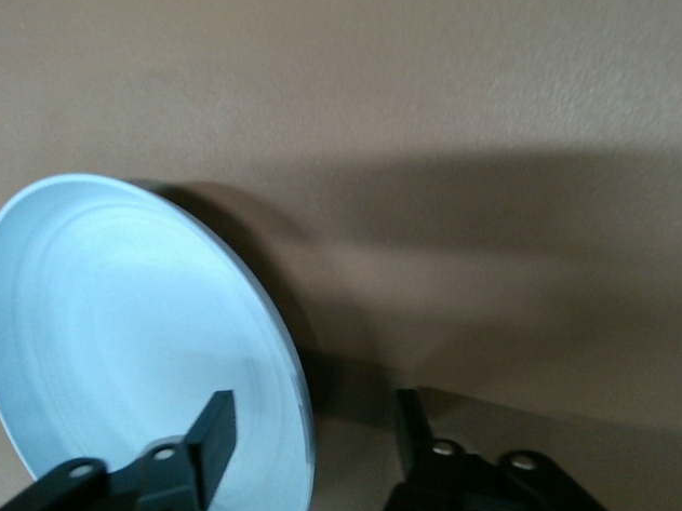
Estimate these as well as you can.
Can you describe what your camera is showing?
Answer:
A pale blue, round plate sits at the left on a plain brownish surface, with two black gripper fingers at the bottom and soft shadows stretching to the right.
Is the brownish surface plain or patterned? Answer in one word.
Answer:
Plain
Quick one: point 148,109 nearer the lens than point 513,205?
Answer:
No
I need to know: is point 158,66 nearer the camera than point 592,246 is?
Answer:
No
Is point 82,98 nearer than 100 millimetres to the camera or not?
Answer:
No
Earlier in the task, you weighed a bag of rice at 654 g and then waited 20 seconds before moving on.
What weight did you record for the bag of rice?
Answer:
The bag of rice weighed 654 g.
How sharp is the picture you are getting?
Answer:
Slightly soft and blurry
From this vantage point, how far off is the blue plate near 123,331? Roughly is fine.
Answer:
213 millimetres
